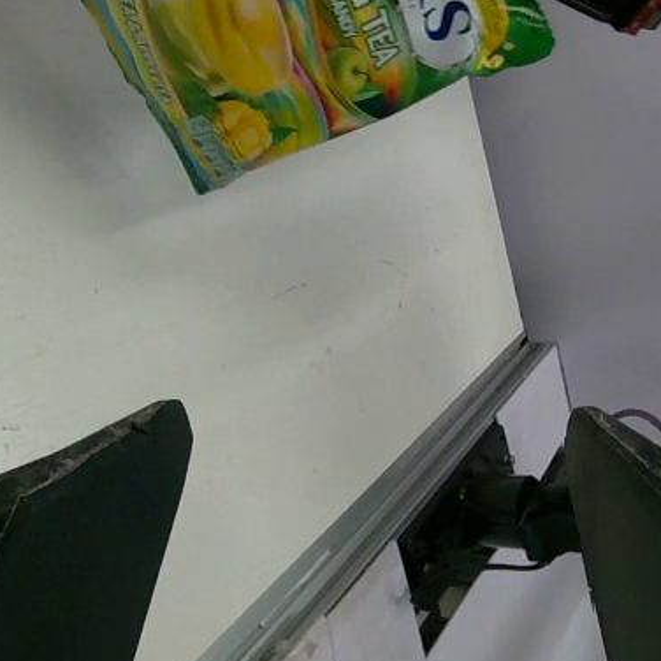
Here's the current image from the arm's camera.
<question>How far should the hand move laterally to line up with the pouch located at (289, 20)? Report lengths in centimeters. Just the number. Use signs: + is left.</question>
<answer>3.6</answer>
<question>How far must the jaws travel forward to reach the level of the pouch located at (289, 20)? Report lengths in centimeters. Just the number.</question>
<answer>17.3</answer>
